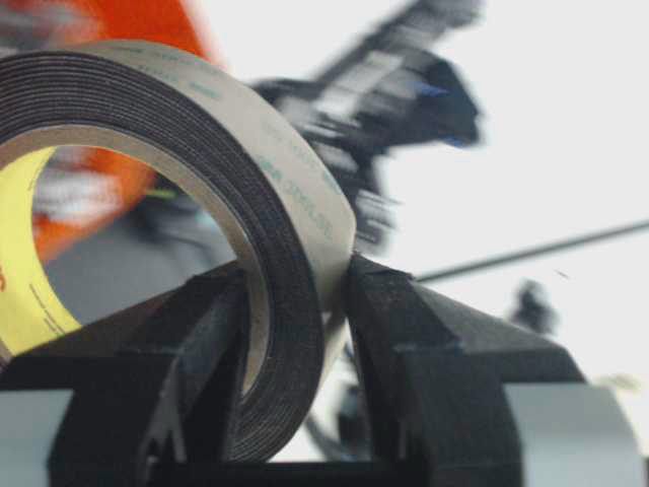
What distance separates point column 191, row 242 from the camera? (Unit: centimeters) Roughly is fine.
roughly 78 cm
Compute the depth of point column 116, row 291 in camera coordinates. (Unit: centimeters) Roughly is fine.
roughly 68 cm
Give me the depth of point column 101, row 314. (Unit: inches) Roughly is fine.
roughly 26 in
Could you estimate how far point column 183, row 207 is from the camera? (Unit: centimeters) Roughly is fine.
roughly 76 cm
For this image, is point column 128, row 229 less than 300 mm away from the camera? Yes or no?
no
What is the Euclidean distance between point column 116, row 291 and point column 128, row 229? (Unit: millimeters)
roughly 75 mm
